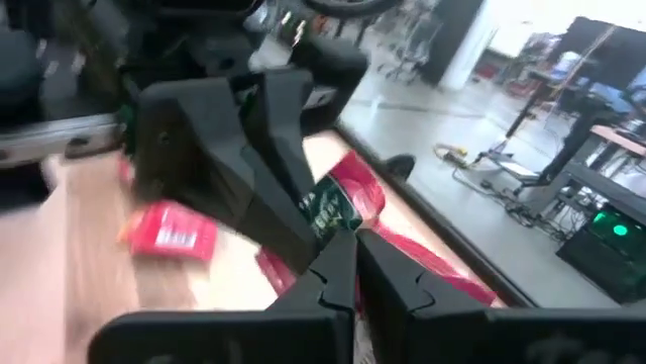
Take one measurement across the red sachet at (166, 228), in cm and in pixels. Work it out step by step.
True span ≈ 7.8 cm
Endpoints: (127, 225), (217, 233)
Span in pixels = √((217 − 127)² + (233 − 225)²) = 90 px
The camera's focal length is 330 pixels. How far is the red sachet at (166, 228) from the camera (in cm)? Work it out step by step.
Distance = focal length × true span ÷ span in pixels = 330 × 7.8 ÷ 90 = 28.6 cm
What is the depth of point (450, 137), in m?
3.639
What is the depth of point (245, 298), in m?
0.272
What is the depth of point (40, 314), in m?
0.213
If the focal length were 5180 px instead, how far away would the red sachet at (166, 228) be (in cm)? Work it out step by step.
Distance = focal length × true span ÷ span in pixels = 5180 × 7.8 ÷ 90 = 448.9 cm
